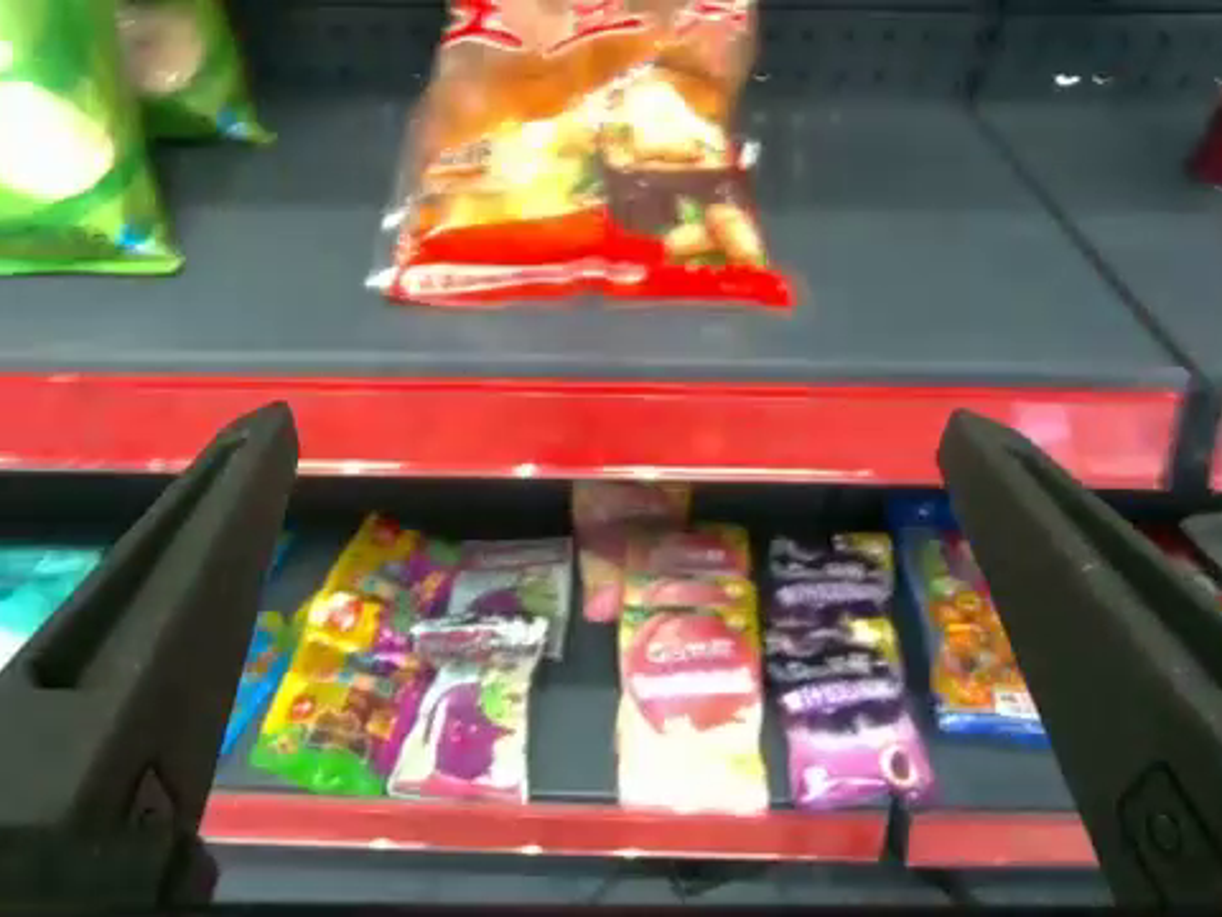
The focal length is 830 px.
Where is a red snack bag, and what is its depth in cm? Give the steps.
Location: (576, 169)
Edge pixels: (406, 151), (743, 153)
Size in the image = sqrt((743 - 406)^2 + (153 - 151)^2) = 337 px
Physical size: about 14.9 cm
Depth = focal length * physical size / size in the image = 830 * 14.9 / 337 = 36.7 cm
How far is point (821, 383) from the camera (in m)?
0.324
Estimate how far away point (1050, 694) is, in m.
0.099
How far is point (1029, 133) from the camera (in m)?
0.495
